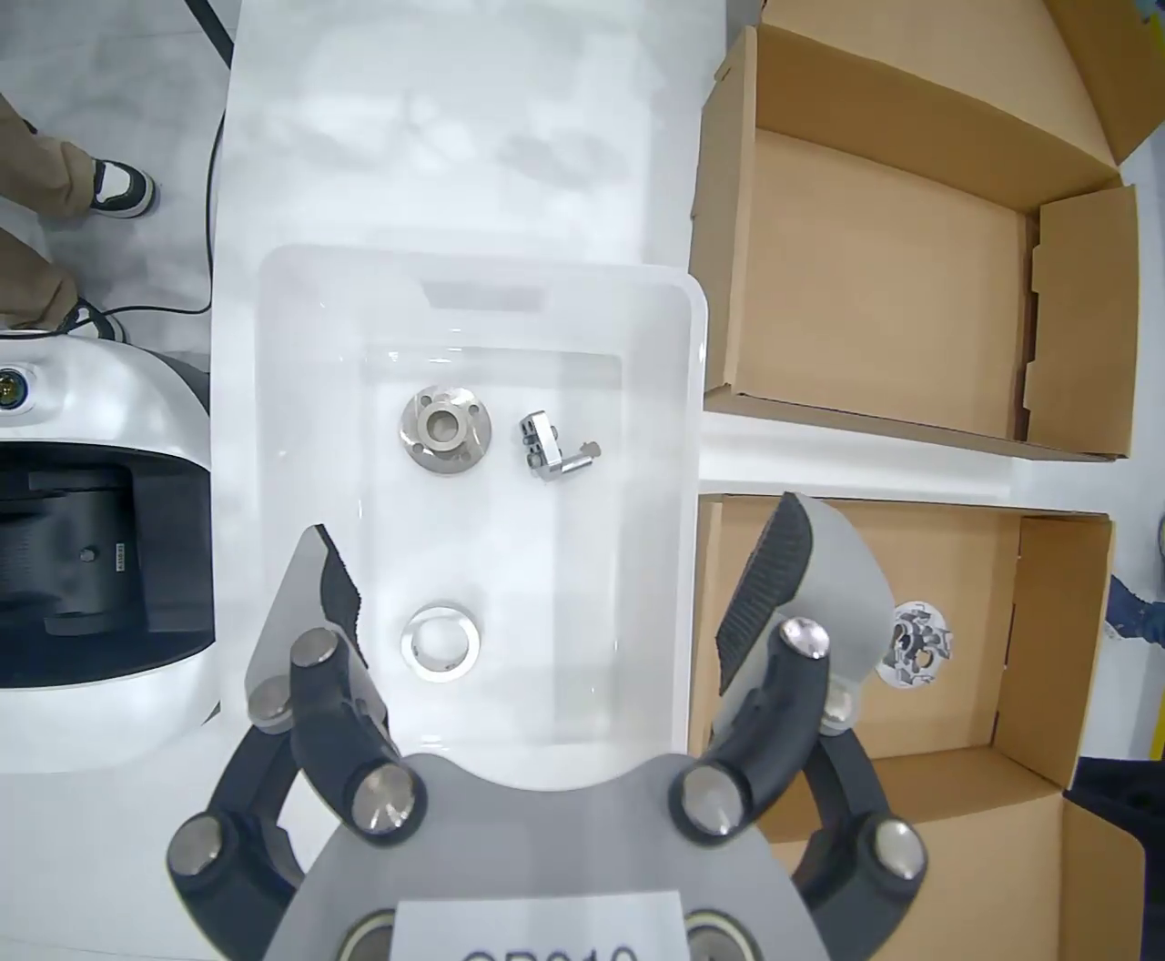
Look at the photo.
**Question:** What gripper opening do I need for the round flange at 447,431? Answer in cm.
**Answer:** 5.7 cm

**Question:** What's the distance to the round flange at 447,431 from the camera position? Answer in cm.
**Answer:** 27.7 cm

